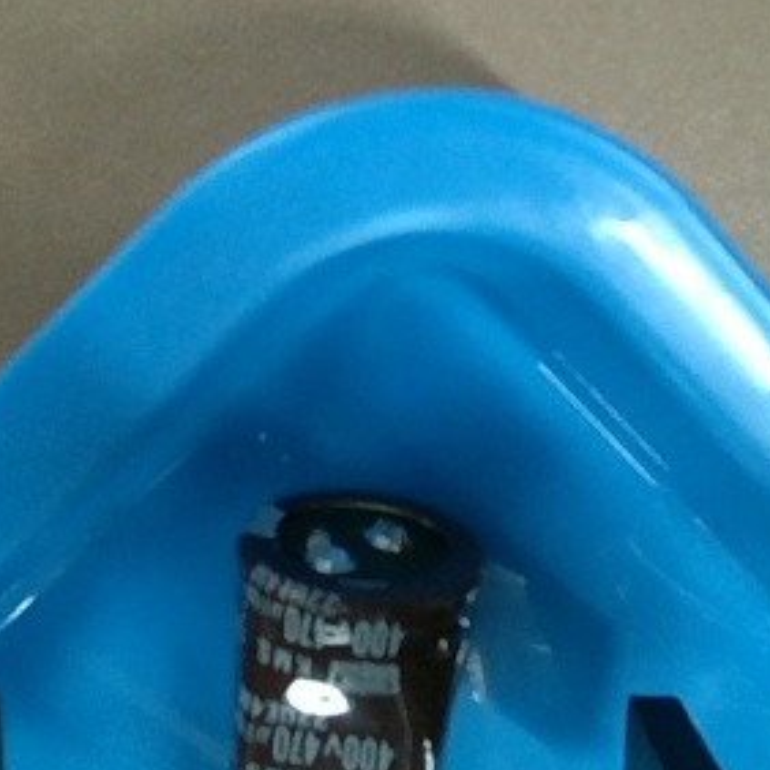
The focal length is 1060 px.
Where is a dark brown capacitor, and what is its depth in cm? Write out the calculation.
Pixel: (339, 765)
Opposite edges: (236, 742), (435, 755)
Size in pixels = √((435 - 236)² + (755 - 742)²) = 199 px
True size ≈ 2.3 cm
Distance = focal length × true size / size in pixels = 1060 × 2.3 / 199 = 12.3 cm
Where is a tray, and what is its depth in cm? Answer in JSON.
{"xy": [588, 203], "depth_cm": 10.0}
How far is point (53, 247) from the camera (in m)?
0.132
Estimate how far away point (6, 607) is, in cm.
14.4
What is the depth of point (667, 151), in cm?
13.2
